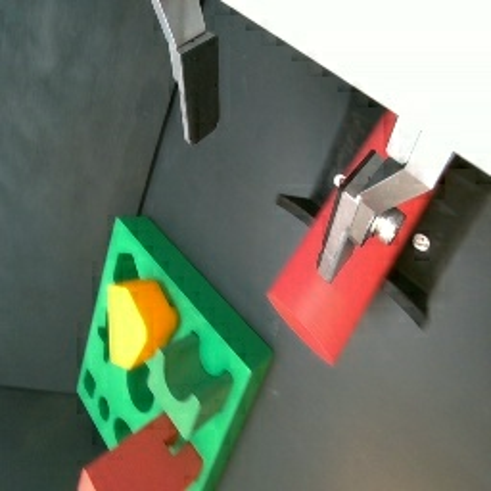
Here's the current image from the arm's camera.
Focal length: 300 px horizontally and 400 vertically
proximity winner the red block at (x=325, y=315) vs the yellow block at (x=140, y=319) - the red block
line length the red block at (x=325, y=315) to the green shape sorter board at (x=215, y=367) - 6.4 inches
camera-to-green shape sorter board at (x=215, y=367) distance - 12.1 inches
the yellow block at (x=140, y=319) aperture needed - 2.7 inches
